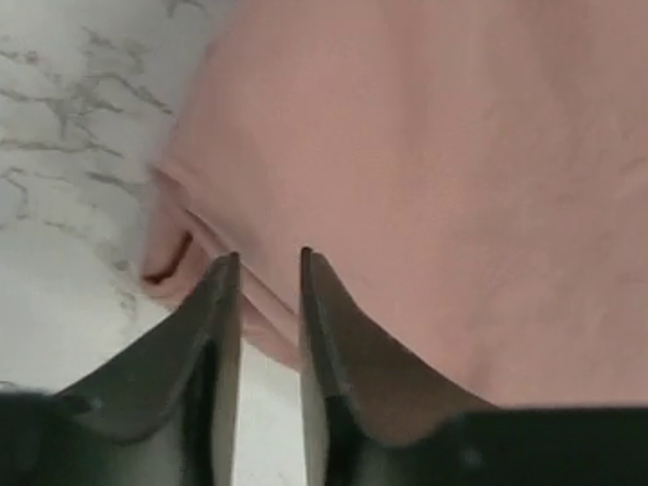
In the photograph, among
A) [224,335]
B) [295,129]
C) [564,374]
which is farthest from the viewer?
[564,374]

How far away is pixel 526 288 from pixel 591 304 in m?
0.03

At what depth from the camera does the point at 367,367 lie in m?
0.09

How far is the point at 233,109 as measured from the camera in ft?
0.63

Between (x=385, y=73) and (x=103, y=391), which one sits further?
(x=385, y=73)

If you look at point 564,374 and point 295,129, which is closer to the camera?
point 295,129

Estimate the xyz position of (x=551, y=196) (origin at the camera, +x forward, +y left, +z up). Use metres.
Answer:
(0.242, -0.076, 0.016)

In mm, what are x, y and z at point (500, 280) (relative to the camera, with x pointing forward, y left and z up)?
(240, -58, -12)

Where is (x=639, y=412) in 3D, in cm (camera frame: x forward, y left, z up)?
(3.6, -1.5, -0.8)

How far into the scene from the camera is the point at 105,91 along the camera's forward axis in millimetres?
210

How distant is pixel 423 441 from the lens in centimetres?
4.2

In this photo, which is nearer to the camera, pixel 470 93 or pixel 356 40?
pixel 356 40

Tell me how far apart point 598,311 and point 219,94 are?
151 mm

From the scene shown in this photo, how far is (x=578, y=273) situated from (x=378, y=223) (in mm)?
78

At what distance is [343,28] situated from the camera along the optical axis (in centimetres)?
20.3

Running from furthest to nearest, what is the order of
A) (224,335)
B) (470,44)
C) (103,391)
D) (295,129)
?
1. (470,44)
2. (295,129)
3. (224,335)
4. (103,391)

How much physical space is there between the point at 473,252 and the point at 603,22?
0.09 m

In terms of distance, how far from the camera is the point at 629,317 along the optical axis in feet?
0.84

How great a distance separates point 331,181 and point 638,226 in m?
0.12

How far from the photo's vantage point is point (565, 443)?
34mm

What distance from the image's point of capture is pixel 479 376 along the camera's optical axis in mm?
241

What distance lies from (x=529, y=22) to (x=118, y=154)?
0.460 feet

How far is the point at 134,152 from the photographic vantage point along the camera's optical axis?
21.6cm
